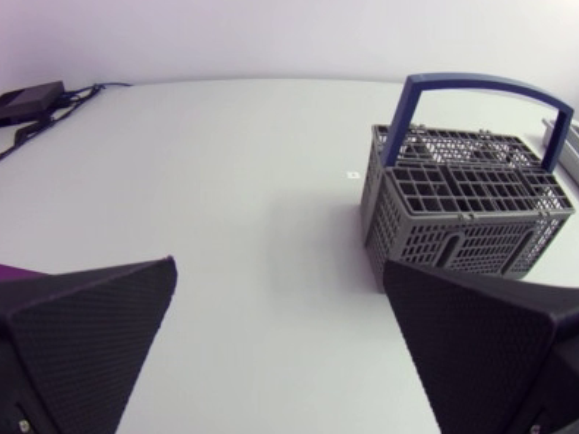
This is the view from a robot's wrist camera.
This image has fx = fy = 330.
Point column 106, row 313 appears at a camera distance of 0.065 m.
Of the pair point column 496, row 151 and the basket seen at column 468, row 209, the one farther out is point column 496, row 151.
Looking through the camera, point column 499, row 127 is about 0.621 m away.
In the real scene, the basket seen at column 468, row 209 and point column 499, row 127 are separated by 0.516 m, point to point.
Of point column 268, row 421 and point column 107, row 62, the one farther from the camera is point column 107, row 62.
